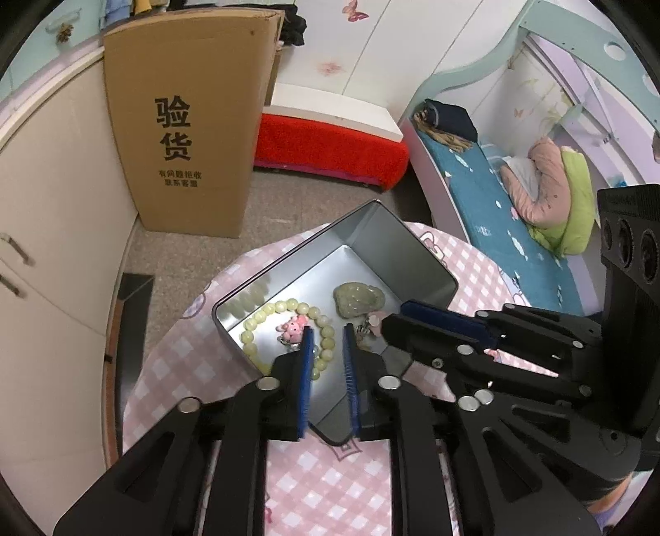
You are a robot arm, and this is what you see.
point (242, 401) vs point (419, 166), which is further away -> point (419, 166)
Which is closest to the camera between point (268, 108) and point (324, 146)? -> point (268, 108)
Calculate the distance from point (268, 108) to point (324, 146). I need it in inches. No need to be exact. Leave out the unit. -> 12
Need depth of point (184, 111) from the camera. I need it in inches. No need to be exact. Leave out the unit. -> 19
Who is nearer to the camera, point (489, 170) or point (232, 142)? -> point (232, 142)
